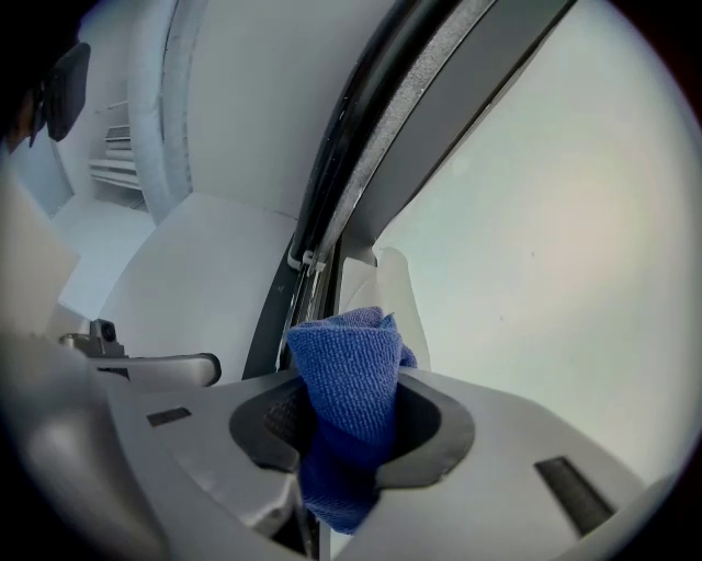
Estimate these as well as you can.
Prompt: need distance the blue cloth at pixel (x=353, y=357) to point (x=278, y=216)
Use millimetres.
Response: About 329 mm.

Prompt: what depth is the blue cloth at pixel (x=353, y=357) at
Use millimetres.
Response: About 66 mm.

Prompt: Quick one: depth of point (x=221, y=275) in millimetres?
Response: About 202 mm.

